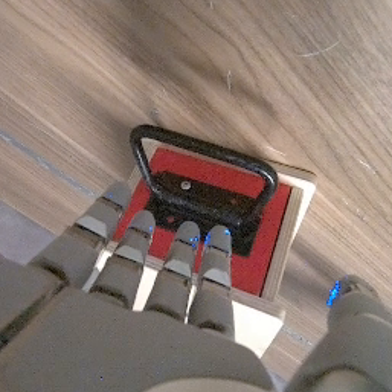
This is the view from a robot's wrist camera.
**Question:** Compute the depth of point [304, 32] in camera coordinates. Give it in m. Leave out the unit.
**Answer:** 0.186

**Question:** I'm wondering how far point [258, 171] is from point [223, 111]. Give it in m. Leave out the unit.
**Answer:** 0.063

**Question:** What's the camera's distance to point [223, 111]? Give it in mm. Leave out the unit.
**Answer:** 247

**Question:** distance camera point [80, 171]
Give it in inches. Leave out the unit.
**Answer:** 15.5

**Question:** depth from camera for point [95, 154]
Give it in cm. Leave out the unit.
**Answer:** 35.3

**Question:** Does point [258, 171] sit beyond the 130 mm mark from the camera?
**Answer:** yes

